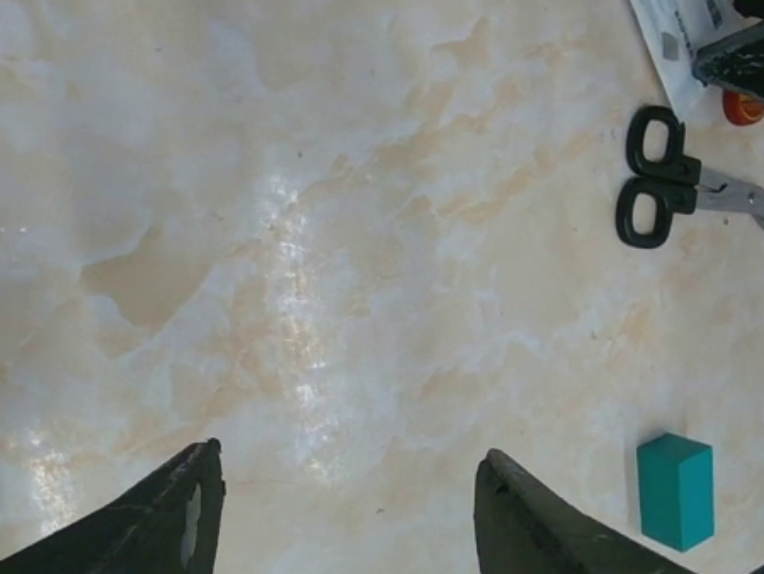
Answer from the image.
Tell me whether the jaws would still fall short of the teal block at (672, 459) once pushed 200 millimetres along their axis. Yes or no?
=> No.
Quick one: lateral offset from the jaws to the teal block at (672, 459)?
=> 159 millimetres right.
